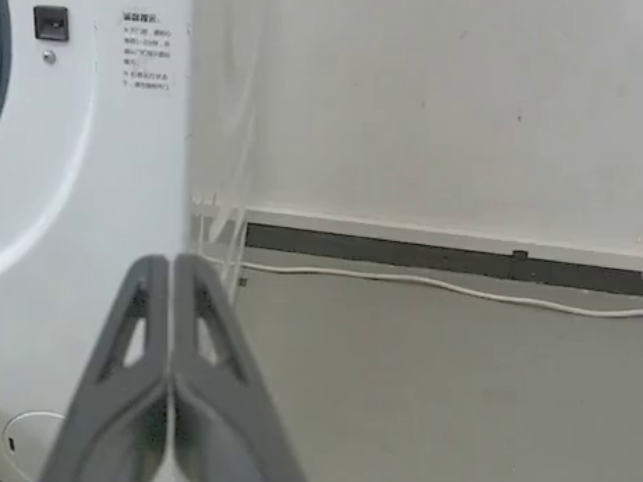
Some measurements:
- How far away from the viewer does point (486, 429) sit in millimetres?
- 842 mm
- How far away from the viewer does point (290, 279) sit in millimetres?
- 1042 mm
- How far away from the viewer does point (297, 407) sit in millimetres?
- 824 mm
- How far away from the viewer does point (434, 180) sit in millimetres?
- 1022 mm
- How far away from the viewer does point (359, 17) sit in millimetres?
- 910 mm
